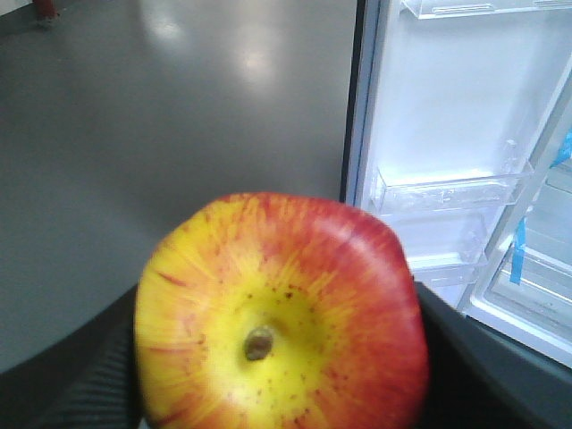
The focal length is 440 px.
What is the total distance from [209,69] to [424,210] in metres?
2.024

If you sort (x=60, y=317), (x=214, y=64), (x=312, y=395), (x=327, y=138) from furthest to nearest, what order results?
1. (x=214, y=64)
2. (x=327, y=138)
3. (x=60, y=317)
4. (x=312, y=395)

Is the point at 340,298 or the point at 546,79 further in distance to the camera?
the point at 546,79

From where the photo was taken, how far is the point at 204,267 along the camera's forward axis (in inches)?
3.63

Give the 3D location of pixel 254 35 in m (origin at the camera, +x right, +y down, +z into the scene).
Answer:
(-0.193, -1.062, 2.829)

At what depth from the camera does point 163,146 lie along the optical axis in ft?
6.830

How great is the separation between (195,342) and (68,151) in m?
2.237

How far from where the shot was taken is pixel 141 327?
3.48 inches

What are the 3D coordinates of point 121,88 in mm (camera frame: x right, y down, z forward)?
(-897, -625, 2449)

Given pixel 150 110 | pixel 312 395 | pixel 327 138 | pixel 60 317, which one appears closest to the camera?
pixel 312 395

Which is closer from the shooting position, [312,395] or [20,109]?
[312,395]

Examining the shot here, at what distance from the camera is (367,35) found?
645 mm

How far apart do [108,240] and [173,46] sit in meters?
1.566

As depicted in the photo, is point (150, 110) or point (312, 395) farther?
point (150, 110)

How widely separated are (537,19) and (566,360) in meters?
1.037

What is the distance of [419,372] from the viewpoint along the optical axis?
0.090m

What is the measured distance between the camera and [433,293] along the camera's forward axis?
0.106 meters

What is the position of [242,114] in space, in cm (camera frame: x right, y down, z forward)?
(-21.2, -43.7, 223.3)

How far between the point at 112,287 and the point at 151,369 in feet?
5.166

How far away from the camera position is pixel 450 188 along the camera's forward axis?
32.19 inches

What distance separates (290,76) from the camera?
97.29 inches

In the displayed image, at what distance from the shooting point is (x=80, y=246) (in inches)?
65.92

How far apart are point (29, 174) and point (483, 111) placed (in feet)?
6.245
